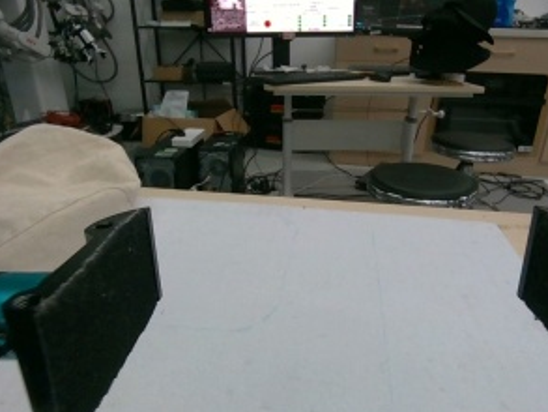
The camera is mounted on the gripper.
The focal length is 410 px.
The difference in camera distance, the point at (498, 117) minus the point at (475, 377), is two hundred thirty-two centimetres.
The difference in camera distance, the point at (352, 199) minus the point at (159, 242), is one hundred eighty-six centimetres.
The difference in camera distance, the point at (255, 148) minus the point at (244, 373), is two hundred eighty-four centimetres.
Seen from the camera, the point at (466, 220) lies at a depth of forty-two centimetres.
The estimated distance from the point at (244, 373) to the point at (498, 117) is two hundred eighty-two centimetres.
